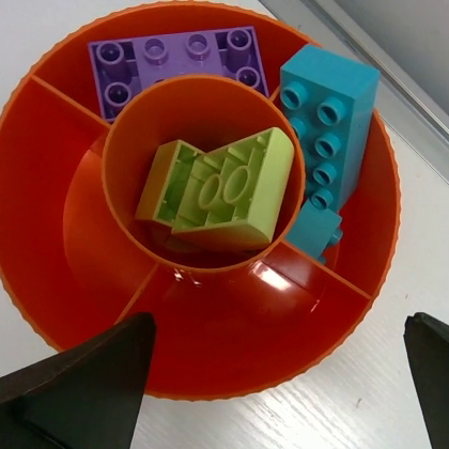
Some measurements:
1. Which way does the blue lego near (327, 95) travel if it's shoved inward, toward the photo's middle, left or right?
left
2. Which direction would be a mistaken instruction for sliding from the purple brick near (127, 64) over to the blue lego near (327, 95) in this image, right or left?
left
